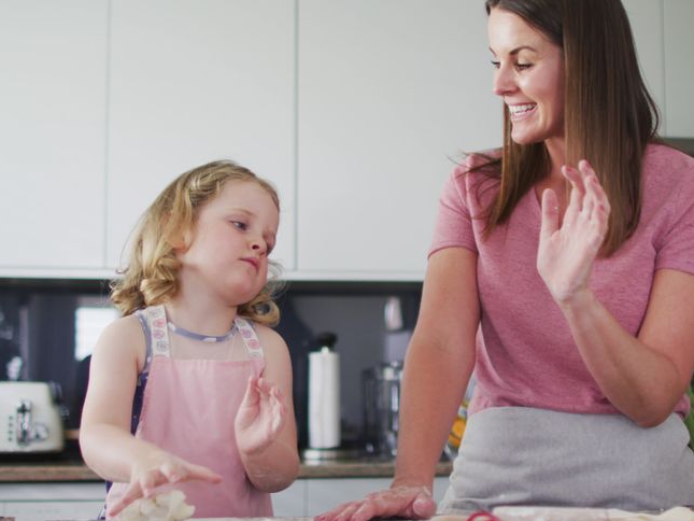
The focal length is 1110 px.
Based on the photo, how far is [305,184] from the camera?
9.75 feet

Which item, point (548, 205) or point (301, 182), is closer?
point (548, 205)

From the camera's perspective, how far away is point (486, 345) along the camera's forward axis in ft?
4.67

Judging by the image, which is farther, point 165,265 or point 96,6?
point 96,6

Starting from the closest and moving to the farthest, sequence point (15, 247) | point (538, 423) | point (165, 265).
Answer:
point (538, 423) → point (165, 265) → point (15, 247)

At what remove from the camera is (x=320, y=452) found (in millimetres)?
2953

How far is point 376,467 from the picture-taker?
2.69m

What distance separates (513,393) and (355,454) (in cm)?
169

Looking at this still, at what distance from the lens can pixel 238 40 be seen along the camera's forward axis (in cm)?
300

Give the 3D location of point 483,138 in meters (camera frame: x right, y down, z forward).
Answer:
(0.38, -0.34, 3.04)

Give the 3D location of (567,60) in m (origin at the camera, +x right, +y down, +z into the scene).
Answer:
(0.28, -0.25, 1.39)

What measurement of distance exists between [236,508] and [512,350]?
431 mm

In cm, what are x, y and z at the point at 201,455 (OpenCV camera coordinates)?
(-20, 27, 152)

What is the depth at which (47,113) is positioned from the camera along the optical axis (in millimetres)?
2950

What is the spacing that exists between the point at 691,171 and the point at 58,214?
76.3 inches

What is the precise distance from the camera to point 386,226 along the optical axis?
2984mm

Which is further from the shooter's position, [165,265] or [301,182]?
[301,182]

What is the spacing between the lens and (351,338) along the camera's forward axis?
3.30 m

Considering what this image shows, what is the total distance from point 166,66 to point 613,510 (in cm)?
224

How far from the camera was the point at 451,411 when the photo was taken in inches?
54.5

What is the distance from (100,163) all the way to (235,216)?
1.43m

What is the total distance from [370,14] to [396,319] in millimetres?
893

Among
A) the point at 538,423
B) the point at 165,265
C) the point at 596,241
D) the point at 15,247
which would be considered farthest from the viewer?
the point at 15,247
